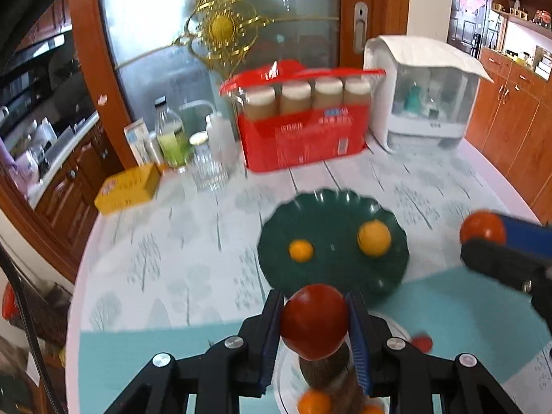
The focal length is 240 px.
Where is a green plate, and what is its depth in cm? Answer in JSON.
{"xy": [326, 217], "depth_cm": 43.6}
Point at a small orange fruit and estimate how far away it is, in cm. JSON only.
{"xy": [315, 404], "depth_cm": 23.2}
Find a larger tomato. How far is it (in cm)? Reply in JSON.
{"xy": [315, 318], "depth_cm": 10.2}
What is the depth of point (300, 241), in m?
0.376
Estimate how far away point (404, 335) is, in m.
0.312
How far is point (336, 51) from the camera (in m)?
0.515
